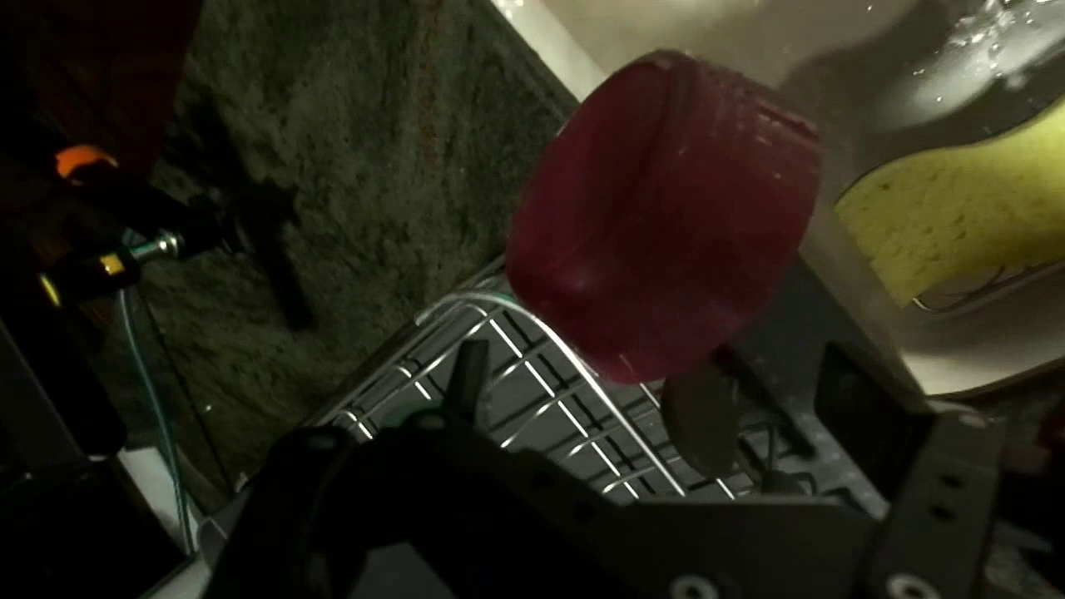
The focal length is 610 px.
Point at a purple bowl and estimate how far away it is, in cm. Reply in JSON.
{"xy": [666, 216], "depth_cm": 16.5}
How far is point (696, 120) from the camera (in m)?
0.167
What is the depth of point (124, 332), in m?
0.679
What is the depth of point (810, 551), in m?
0.086
